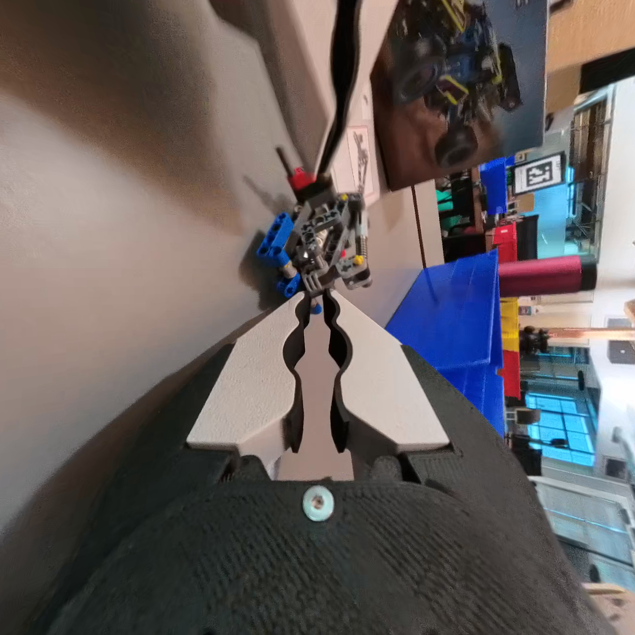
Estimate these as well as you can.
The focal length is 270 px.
Of the spot at pixel (350,357) and the spot at pixel (463,333), the camera is closer to the spot at pixel (350,357).
Of the spot at pixel (554,111) and the spot at pixel (140,538), the camera is closer to the spot at pixel (140,538).
Of the spot at pixel (290,226) and the spot at pixel (59,289), the camera is closer to the spot at pixel (59,289).
The distance from the camera to the spot at pixel (257,356) comes out to 0.089 meters.
The distance from the spot at pixel (290,226) to the spot at pixel (140,538) is 0.130 meters.
